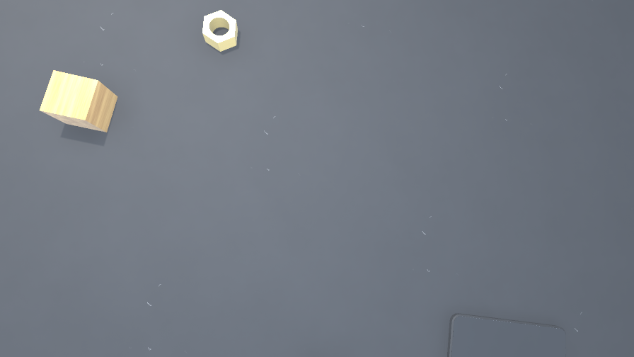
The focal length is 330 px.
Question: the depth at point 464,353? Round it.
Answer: roughly 40 cm

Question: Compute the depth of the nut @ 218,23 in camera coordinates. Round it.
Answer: roughly 42 cm

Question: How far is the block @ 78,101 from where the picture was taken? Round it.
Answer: roughly 35 cm

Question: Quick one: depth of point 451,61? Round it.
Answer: roughly 46 cm

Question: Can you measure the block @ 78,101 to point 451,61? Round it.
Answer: roughly 46 cm

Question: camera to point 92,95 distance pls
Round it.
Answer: roughly 35 cm

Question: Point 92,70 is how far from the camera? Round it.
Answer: roughly 40 cm

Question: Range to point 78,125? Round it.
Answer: roughly 38 cm

